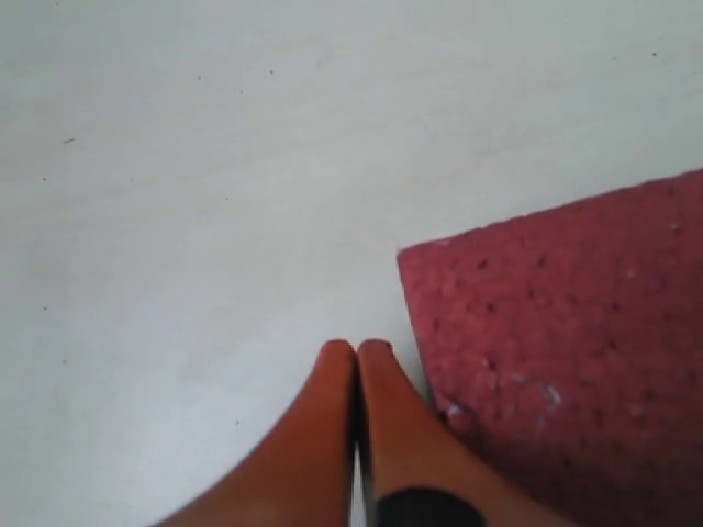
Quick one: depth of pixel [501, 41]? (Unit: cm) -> 17.4 centimetres
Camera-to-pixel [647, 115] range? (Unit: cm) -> 15.9 centimetres
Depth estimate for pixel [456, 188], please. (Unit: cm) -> 16.3 centimetres
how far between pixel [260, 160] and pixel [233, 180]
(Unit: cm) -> 1.1 centimetres
